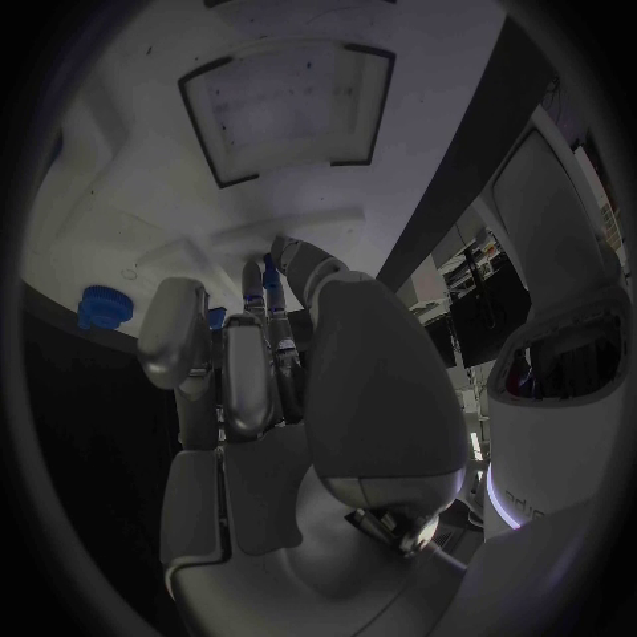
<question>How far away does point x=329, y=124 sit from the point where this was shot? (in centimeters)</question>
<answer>5.1</answer>
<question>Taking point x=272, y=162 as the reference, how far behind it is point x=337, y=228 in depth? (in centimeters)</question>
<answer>6.0</answer>
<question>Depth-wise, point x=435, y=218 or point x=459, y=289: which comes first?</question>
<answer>point x=435, y=218</answer>
